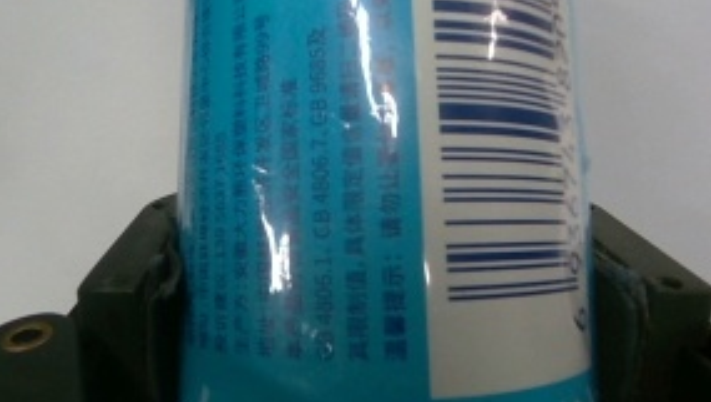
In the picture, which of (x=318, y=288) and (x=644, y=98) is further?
(x=644, y=98)

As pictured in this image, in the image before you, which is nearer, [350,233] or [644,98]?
[350,233]

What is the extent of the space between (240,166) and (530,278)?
0.037 meters

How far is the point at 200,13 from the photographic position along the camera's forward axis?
72 mm

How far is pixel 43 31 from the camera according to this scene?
257 millimetres

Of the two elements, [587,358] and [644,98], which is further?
[644,98]

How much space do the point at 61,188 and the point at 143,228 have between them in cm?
17.2

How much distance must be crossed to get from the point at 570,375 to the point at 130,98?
21.7 cm

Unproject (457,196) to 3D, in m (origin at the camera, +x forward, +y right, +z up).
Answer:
(0.062, 0.011, 0.001)

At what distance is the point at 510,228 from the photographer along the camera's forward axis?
64 millimetres

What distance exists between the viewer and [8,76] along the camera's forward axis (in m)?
0.253

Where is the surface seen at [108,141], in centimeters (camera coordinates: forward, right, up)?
(22.8, -10.7, 2.6)

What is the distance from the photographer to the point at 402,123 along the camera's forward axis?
6.2 cm

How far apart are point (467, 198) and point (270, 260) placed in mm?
24

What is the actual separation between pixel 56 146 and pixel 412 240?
8.82 inches

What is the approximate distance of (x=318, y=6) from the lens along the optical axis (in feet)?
0.209

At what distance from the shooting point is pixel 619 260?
7.7 centimetres

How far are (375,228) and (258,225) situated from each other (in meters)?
0.014

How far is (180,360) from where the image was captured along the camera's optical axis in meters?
0.073

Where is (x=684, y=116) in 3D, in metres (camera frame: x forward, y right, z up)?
(0.181, 0.106, 0.027)

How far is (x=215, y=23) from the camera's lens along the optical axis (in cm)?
6.9
